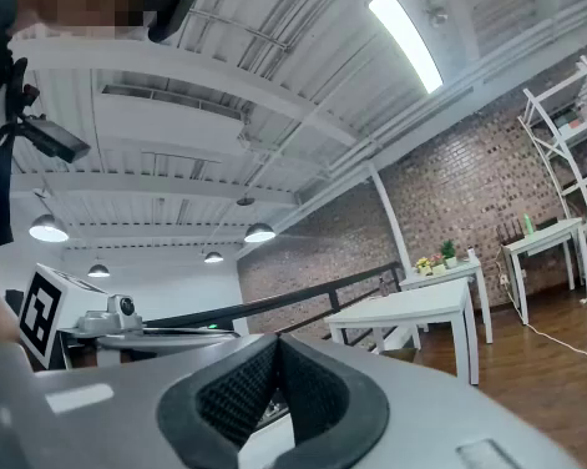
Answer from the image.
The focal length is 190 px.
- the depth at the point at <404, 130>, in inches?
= 93.9
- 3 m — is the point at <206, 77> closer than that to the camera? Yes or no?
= yes
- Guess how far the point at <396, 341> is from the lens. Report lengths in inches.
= 72.0
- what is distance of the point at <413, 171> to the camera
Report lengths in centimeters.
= 237.2
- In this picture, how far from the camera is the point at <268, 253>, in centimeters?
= 507.8
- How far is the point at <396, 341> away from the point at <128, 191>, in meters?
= 3.886
